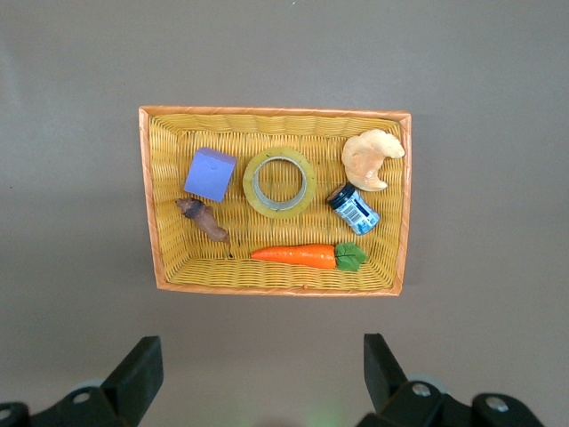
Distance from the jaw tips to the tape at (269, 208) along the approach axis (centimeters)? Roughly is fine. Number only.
38
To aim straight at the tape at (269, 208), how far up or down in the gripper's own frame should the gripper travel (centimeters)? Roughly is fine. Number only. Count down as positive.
-3
